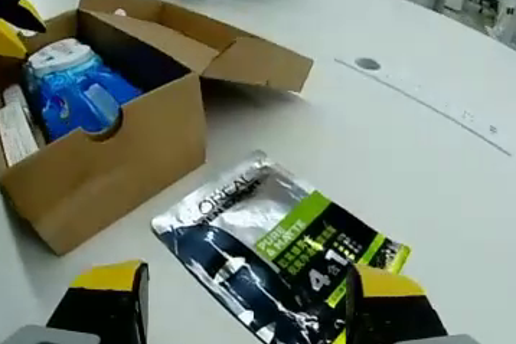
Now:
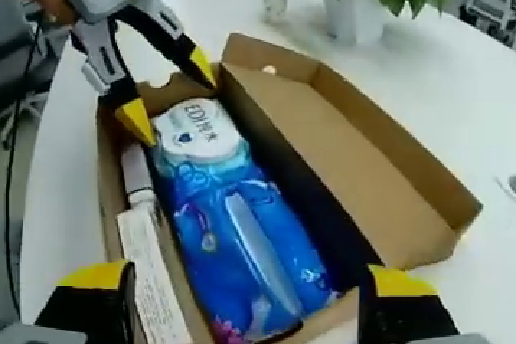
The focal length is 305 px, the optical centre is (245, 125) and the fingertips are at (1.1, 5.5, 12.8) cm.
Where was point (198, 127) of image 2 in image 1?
[60, 51]
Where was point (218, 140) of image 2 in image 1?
[74, 53]
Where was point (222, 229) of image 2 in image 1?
[75, 99]
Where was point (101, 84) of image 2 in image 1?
out of view
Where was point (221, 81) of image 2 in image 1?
[78, 22]
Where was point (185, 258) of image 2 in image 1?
[48, 135]
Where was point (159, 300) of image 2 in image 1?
[22, 146]
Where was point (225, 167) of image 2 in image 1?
[80, 68]
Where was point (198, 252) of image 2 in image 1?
[58, 125]
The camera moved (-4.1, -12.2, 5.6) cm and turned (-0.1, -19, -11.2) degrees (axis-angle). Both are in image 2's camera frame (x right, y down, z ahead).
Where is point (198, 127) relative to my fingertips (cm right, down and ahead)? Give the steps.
Same point in image 1: (60, 51)
Lens distortion: too large to triangulate
Estimated depth ≈ 30.2 cm
Right of the camera ≈ -4.8 cm
Down from the camera ≈ 0.1 cm
From the fingertips = (right, down, depth) - fingertips = (-4.8, 0.1, 30.2) - (1.1, 5.5, 12.8) = (-5.9, -5.4, 17.4) cm
Between the fingers? no
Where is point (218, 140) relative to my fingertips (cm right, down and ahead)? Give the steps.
Same point in image 1: (74, 53)
Lens distortion: too large to triangulate
Estimated depth ≈ 28.5 cm
Right of the camera = (x - centre x) × depth / focal length = (218 - 245) × 28.5 / 305 = -2.5 cm
Down from the camera = (y - centre y) × depth / focal length = (140 - 125) × 28.5 / 305 = 1.4 cm
From the fingertips = (right, down, depth) - fingertips = (-2.5, 1.4, 28.5) - (1.1, 5.5, 12.8) = (-3.6, -4.1, 15.7) cm
Between the fingers? no
